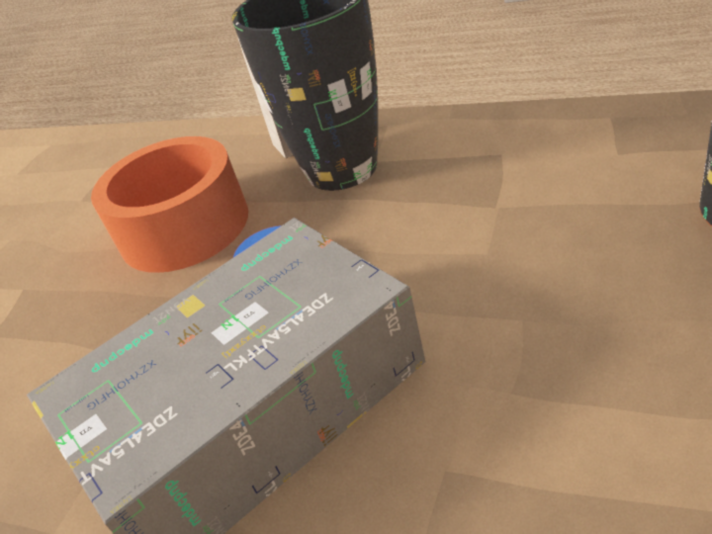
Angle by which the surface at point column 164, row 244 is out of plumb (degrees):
0 degrees
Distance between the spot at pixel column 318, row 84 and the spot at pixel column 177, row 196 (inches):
4.6in
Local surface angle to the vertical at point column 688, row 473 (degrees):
90 degrees
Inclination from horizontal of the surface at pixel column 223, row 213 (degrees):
90 degrees
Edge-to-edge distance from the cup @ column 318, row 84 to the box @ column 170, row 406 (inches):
3.6in
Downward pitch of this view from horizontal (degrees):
40 degrees
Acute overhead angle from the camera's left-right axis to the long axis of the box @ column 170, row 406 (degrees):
41 degrees
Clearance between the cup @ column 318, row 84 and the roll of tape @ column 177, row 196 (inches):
1.5in
